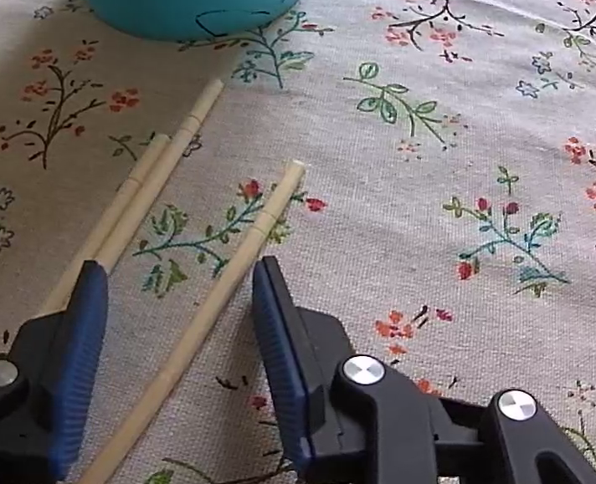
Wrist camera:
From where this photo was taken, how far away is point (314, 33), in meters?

0.183 m.

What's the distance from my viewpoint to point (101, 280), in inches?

4.3 in.

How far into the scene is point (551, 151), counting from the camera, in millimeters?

160 mm.

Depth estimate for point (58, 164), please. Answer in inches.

5.8 in.

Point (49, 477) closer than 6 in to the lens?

Yes.

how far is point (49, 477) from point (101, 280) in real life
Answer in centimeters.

5.2 cm.

